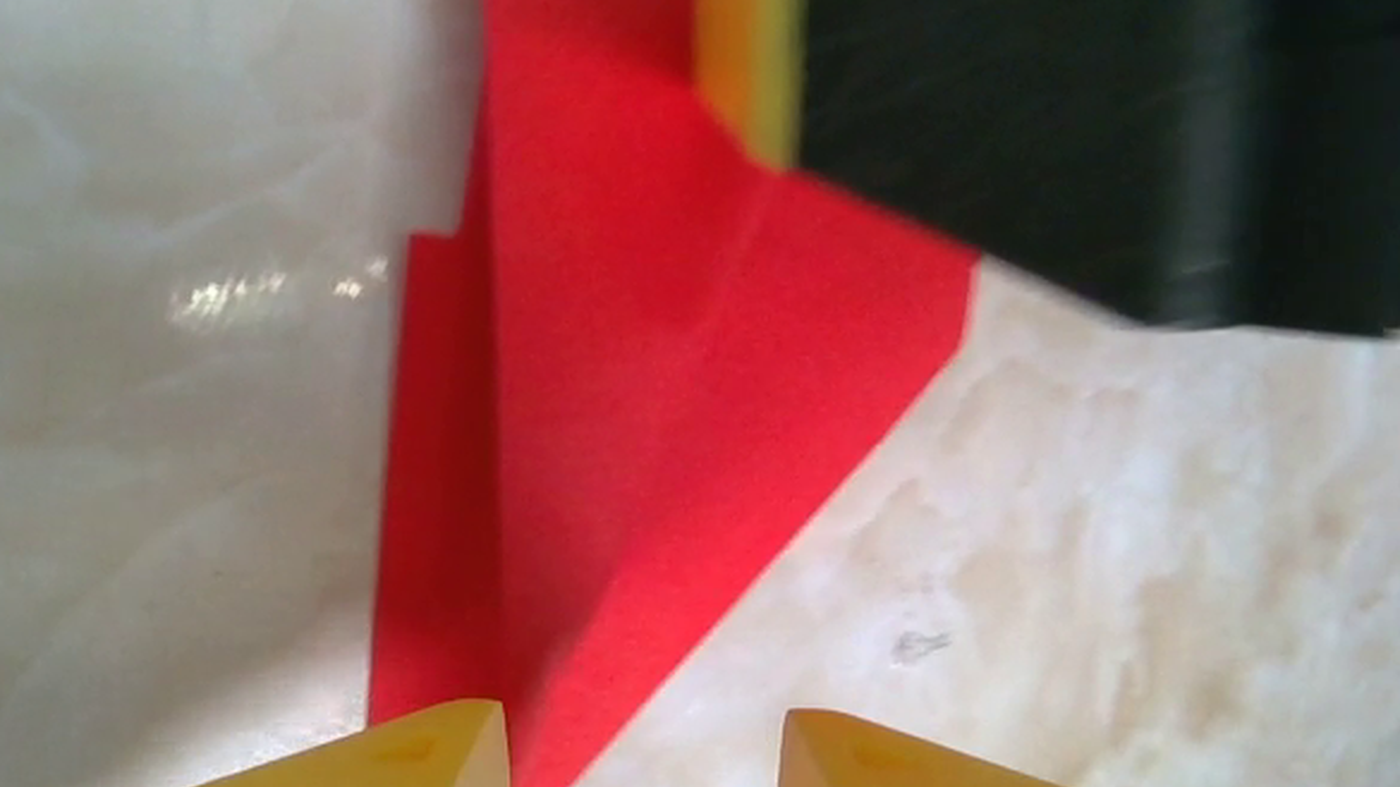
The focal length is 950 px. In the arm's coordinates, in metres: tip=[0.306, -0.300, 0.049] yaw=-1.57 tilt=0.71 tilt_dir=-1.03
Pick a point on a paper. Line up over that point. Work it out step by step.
Paper: pixel (609, 422)
Going straight down, the gripper lands at: (496, 651)
Offset right in the picture: about 0.016 m
Offset up in the picture: about 0.028 m
Picture right, in the arm's axes = (cos(yaw), sin(yaw)) = (cos(-1.57), sin(-1.57)) = (0.001, -1.000)
Picture up, in the arm's axes = (-sin(yaw), cos(yaw)) = (1.000, 0.001)
Move = offset right * picture right + offset up * picture up = 0.016 * (0.001, -1.000) + 0.028 * (1.000, 0.001) = (0.028, -0.016) m
Goal = tip + move = (0.306, -0.300) + (0.028, -0.016) = (0.334, -0.316) m
Distance to move = sqrt(0.028^2 + (-0.016)^2) = 0.032 m
Already lined up (within 0.02 m)? 0.032 >= 0.02, so no
